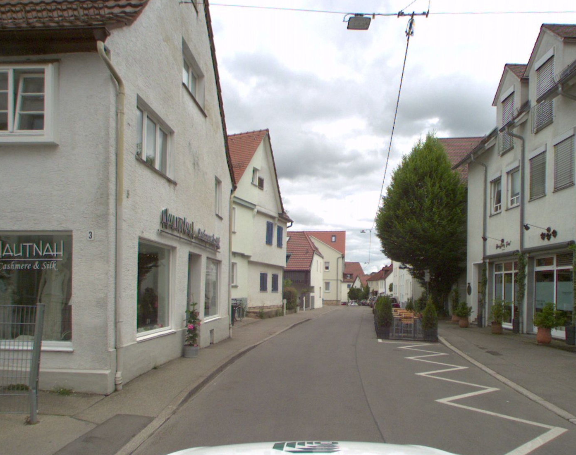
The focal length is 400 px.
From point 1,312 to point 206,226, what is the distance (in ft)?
16.1

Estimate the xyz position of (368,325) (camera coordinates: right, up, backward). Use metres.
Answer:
(3.96, -4.73, -19.04)

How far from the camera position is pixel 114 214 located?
6.02 m

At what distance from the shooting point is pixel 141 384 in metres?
5.92

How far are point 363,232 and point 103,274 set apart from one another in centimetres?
3123

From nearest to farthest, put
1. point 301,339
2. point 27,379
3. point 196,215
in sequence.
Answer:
1. point 27,379
2. point 196,215
3. point 301,339

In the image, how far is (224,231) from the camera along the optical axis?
12.5 metres

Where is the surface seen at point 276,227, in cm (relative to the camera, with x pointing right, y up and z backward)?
(-68, -7, -2496)

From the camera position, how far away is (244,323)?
17.8 m

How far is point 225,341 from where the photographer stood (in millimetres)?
11805

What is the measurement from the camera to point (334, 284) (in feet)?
191

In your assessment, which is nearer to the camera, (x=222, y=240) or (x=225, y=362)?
(x=225, y=362)

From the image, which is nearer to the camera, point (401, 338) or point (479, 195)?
point (401, 338)

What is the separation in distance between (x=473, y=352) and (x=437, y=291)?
1320 centimetres

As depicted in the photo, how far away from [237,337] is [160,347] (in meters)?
6.10

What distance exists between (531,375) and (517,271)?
886 centimetres

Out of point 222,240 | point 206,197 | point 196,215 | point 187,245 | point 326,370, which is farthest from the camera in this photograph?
point 222,240

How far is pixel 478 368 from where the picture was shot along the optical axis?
803 centimetres

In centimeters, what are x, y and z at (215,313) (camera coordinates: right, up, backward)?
(-219, -259, -1191)

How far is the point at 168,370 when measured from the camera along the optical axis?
6.72 meters

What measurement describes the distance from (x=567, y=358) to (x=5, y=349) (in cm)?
1119

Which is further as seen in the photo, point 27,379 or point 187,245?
point 187,245

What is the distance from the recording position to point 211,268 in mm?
12031
